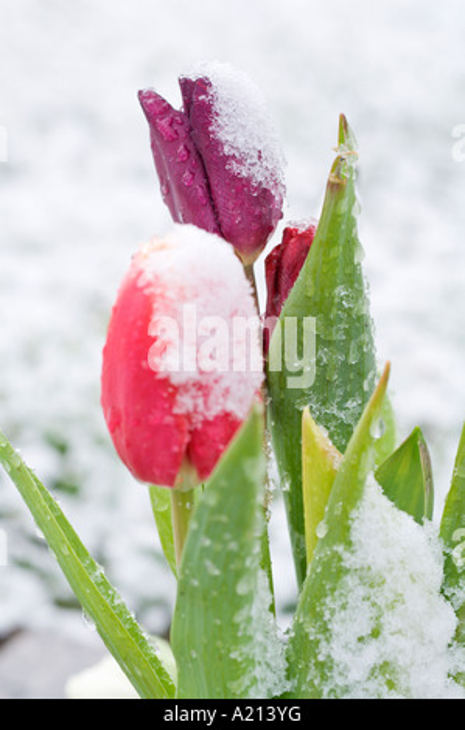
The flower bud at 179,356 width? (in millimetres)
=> 32 mm
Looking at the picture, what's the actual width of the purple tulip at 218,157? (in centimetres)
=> 3.0 cm
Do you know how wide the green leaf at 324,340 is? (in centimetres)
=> 2.4 cm
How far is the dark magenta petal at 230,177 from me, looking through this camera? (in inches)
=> 13.1 in
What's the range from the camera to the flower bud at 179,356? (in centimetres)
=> 28.5 cm
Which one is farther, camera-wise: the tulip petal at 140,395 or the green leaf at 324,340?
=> the green leaf
